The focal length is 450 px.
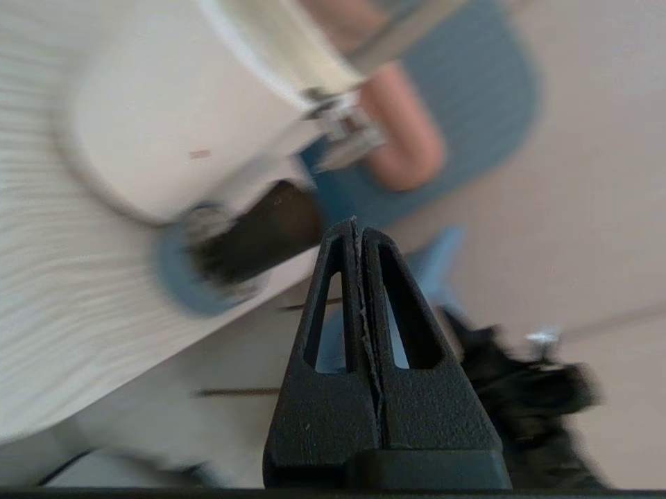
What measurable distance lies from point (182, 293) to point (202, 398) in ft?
3.09

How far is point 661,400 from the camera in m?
1.28

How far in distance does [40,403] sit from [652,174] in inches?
52.97

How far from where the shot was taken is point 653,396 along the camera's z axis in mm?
1285

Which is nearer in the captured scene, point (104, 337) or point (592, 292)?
point (104, 337)

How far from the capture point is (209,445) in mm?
1272

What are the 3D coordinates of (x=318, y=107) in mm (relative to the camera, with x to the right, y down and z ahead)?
(-14, -133, 426)

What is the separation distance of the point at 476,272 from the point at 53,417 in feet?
4.15

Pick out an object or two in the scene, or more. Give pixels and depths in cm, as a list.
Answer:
- cup [256, 240]: 46.3 cm
- tap [347, 135]: 43.3 cm

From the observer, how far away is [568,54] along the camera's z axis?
1.17 m

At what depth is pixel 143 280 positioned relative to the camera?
0.49 m

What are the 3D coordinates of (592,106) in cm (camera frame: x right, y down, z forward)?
(65.9, -36.4, 117.6)

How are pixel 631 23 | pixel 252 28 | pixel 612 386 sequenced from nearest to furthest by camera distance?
pixel 252 28 → pixel 631 23 → pixel 612 386

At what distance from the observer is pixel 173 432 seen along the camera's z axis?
3.957ft

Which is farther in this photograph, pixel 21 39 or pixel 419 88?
pixel 419 88

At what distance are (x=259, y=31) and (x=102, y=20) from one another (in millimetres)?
387

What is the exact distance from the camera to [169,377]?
1265 mm

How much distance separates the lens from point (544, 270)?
4.386 ft
